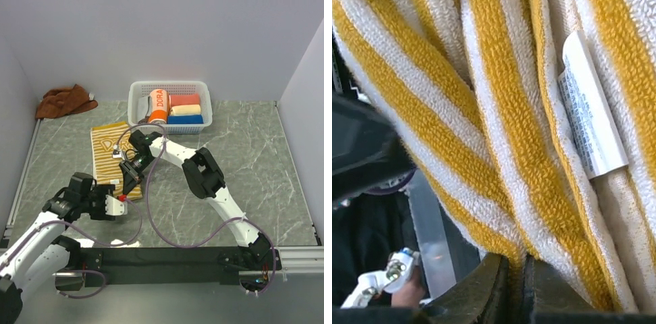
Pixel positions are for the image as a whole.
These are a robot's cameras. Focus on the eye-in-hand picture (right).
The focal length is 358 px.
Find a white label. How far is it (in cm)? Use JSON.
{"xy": [589, 111], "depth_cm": 10.4}
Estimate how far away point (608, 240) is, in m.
0.106
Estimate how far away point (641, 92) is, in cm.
9.3
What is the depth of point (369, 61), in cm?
11.1
